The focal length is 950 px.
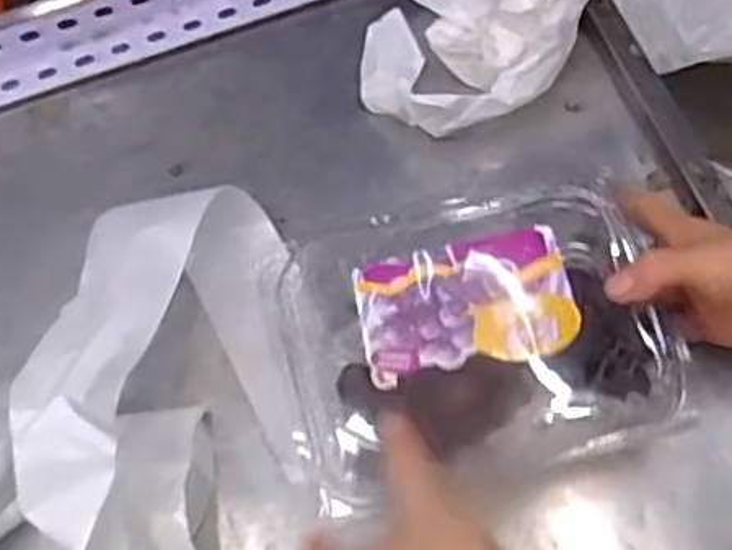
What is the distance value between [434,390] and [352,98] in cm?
24.2

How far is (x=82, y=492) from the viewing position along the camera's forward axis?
46.7 centimetres

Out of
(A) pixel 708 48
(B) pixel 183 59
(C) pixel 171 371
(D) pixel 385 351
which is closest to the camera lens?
(D) pixel 385 351

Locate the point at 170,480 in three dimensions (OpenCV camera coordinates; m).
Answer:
(-0.104, 0.113, 0.527)

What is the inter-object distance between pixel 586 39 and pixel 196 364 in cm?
33.3

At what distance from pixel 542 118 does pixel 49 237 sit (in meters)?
0.323

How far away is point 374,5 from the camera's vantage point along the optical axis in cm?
67.3

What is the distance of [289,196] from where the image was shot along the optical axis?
627 mm

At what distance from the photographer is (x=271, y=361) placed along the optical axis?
1.857 feet

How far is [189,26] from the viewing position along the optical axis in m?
0.673

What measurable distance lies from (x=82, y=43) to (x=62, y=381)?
0.909 ft

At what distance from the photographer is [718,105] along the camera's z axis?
907mm

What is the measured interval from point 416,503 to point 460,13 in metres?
0.328

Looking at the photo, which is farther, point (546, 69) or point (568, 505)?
point (546, 69)

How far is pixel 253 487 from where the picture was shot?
1.797 feet

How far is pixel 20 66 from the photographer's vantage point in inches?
25.96

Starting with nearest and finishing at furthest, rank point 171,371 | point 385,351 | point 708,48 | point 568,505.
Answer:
point 385,351
point 568,505
point 171,371
point 708,48

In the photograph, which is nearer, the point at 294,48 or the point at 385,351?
the point at 385,351

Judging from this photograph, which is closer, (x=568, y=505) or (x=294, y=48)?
(x=568, y=505)

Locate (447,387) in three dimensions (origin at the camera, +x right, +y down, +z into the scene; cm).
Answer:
(4.4, 5.9, 48.8)

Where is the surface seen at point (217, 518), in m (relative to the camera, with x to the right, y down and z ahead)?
(-0.083, 0.141, 0.552)

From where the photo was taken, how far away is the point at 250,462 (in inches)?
21.85

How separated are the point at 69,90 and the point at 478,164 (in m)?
0.273
